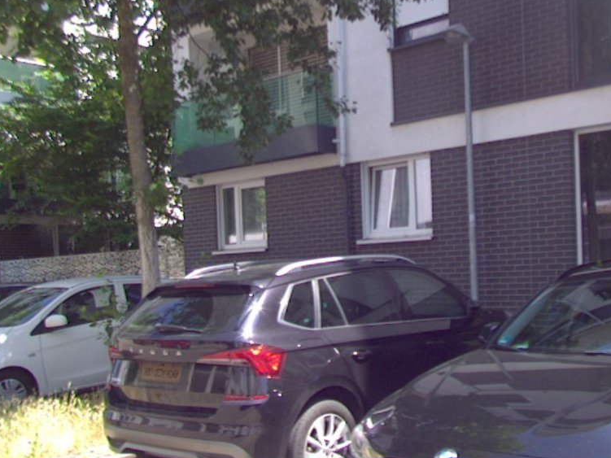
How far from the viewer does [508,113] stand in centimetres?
1117

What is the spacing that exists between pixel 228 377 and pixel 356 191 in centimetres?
847

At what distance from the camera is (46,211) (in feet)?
70.5

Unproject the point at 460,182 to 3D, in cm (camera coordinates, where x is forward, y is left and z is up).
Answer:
(1171, -225, 64)

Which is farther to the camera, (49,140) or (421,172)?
(49,140)

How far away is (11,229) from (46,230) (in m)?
1.77

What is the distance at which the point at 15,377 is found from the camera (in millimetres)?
9006

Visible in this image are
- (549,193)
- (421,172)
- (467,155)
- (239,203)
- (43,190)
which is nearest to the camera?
(549,193)

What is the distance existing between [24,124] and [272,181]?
9.26 metres

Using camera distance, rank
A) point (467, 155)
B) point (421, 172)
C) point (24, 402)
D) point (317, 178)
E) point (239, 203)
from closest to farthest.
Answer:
1. point (24, 402)
2. point (467, 155)
3. point (421, 172)
4. point (317, 178)
5. point (239, 203)

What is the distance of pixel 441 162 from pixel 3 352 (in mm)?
6528

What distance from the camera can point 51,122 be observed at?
61.4 feet

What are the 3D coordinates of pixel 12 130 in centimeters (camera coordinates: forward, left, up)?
(2012, 701, 227)

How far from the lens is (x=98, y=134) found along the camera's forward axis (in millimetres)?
18866

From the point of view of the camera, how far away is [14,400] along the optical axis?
878 cm

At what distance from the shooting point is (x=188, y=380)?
5.01 metres

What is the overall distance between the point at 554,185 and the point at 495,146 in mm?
1053

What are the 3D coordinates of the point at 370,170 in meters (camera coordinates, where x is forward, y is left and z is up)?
(13.12, -1.06, 0.91)

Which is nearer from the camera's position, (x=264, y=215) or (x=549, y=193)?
(x=549, y=193)

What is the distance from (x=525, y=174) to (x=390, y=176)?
8.56 feet

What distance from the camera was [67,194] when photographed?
18.9 metres

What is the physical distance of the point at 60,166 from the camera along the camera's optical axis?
19.9 meters

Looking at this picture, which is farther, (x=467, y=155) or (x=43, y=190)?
(x=43, y=190)
